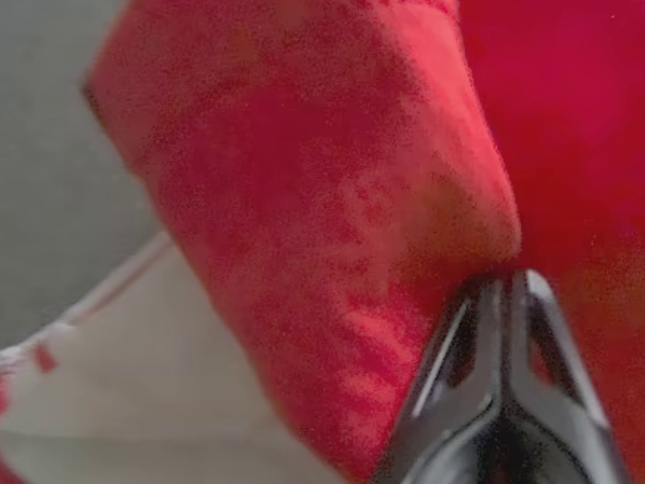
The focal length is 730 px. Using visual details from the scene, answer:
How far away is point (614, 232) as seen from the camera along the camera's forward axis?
0.113 m

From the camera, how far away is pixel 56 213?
23.2cm

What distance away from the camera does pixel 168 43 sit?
133 millimetres

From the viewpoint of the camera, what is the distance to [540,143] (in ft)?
0.397

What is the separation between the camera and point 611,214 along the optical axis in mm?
114

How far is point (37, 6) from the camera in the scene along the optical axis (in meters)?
0.287

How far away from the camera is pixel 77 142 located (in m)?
0.239

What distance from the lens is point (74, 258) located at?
0.219 meters
